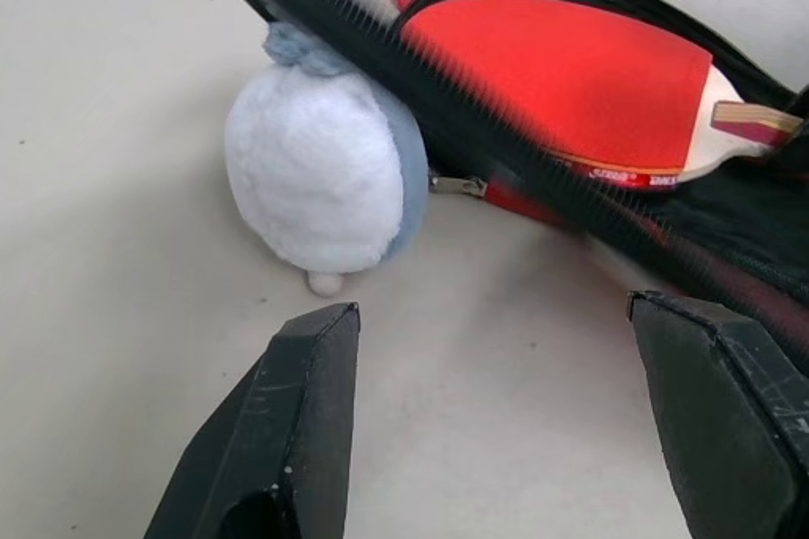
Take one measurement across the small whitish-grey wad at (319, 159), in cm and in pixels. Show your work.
Physical size ≈ 7.3 cm
Opposite edges: (246, 86), (405, 244)
Size in the image = √((405 − 246)² + (244 − 86)²) = 224 px
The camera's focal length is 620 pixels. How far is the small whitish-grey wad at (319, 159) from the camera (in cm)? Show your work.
Distance = focal length × physical size ÷ size in the image = 620 × 7.3 ÷ 224 = 20.2 cm
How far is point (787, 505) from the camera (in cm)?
6.1
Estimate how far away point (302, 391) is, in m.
0.071
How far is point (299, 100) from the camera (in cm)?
18.6
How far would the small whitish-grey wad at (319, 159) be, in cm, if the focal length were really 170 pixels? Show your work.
Distance = focal length × physical size ÷ size in the image = 170 × 7.3 ÷ 224 = 5.5 cm
